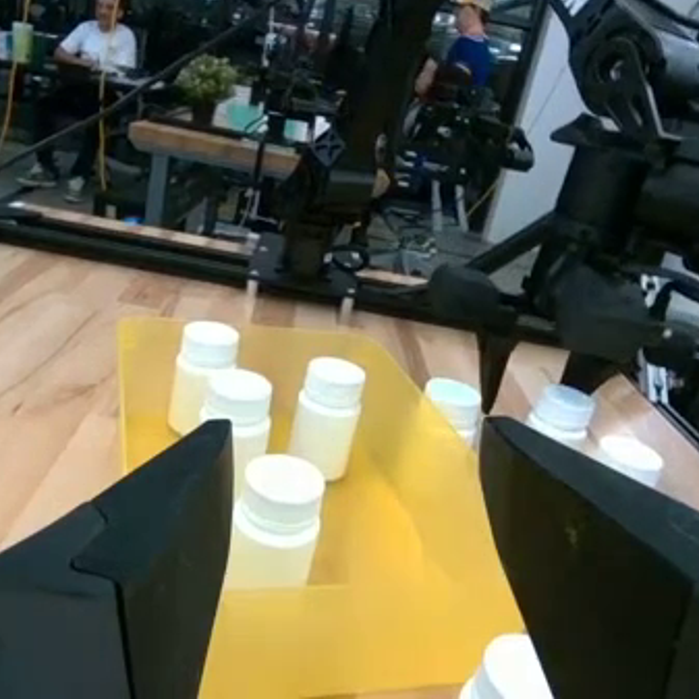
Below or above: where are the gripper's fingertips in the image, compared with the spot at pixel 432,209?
Below.
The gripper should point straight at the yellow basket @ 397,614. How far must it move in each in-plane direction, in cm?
2.6 to the right, then 13.8 down
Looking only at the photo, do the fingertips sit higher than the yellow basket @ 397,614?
Yes.
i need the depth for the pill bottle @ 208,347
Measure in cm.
42.4
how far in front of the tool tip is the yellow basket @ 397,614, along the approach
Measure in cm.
11.3
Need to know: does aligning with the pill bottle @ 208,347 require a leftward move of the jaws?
Yes.
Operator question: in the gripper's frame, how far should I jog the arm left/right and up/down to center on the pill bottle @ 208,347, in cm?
7.1 to the left, then 9.8 down
